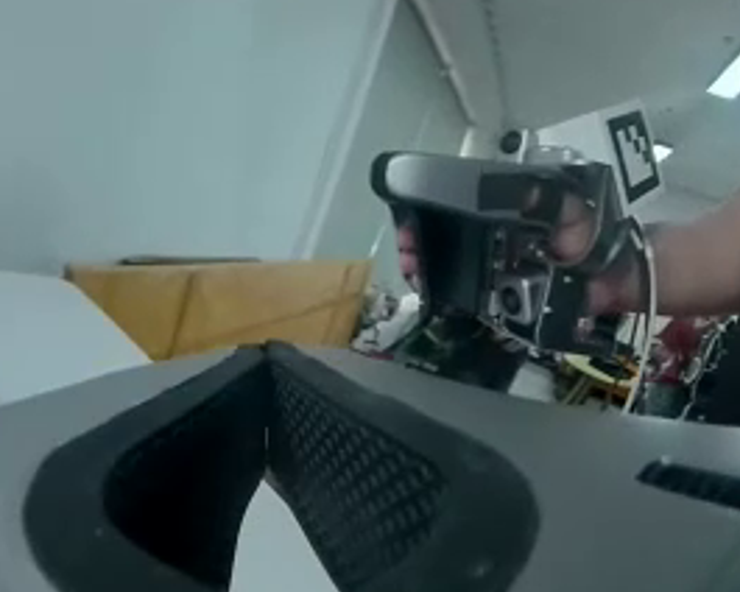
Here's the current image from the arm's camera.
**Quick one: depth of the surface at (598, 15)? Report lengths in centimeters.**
219 centimeters

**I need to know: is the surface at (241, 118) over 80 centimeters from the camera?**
Yes

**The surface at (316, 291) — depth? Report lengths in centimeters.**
196 centimeters

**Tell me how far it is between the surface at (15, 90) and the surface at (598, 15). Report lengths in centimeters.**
299 centimeters

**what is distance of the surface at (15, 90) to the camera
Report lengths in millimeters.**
489 millimeters

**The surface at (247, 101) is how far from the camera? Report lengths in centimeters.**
107 centimeters

